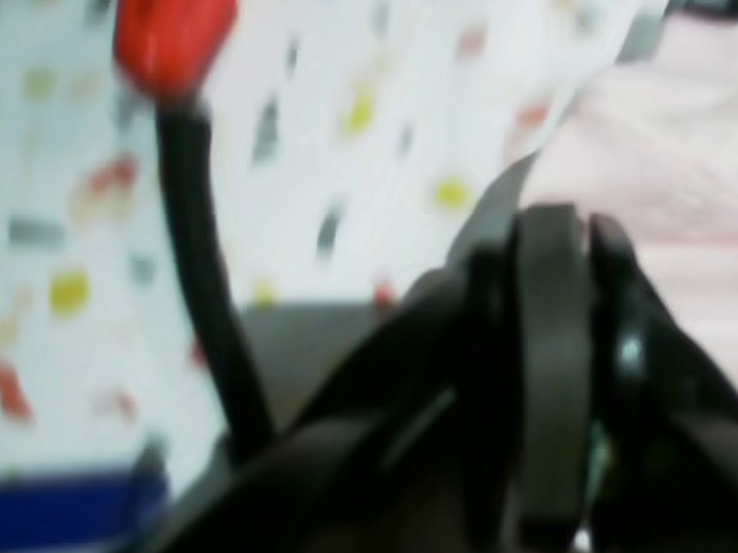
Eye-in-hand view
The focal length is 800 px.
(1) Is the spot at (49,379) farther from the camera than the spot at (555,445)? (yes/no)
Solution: Yes
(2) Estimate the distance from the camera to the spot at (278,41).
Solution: 22.5 cm
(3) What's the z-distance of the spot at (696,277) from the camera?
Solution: 16.9 cm
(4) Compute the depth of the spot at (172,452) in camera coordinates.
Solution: 19.5 cm
